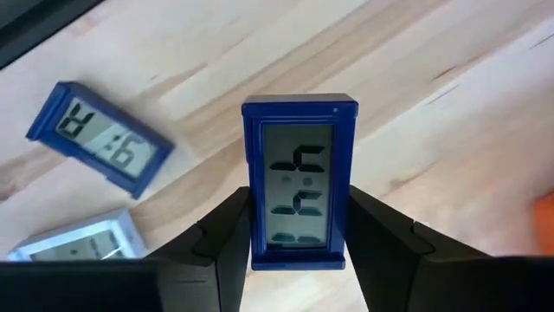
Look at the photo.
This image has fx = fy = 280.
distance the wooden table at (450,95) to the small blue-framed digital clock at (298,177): 14.6 centimeters.
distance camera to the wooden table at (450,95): 18.3 centimeters.
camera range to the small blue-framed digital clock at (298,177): 9.5 centimeters.
